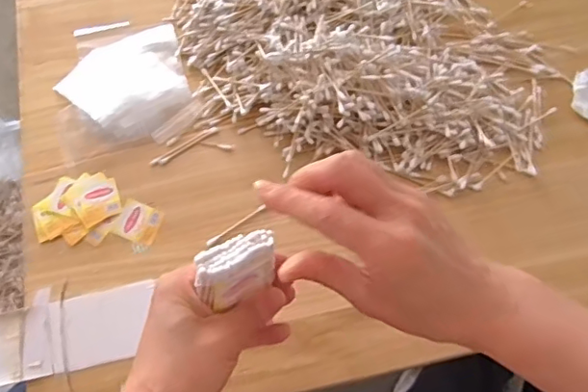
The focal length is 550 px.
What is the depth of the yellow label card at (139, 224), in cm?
56.4
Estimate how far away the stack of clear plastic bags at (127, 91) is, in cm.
64.3
